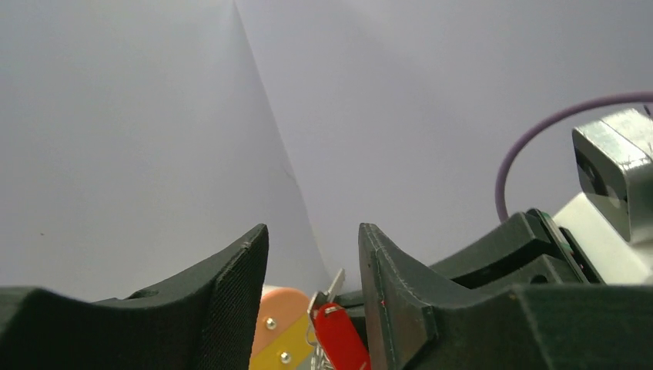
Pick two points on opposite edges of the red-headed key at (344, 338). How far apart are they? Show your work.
Physical size ≈ 2.1 cm
Edges: (323, 350), (357, 332)
Size in the image = √((357 − 323)² + (350 − 332)²) = 38 px
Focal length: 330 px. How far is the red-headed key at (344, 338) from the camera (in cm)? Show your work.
Depth = focal length × physical size / size in the image = 330 × 2.1 / 38 = 18.2 cm
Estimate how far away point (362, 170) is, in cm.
90.9
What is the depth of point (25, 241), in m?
0.496
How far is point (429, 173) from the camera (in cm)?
81.0
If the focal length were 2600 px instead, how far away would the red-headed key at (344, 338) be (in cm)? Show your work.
Depth = focal length × physical size / size in the image = 2600 × 2.1 / 38 = 143.7 cm
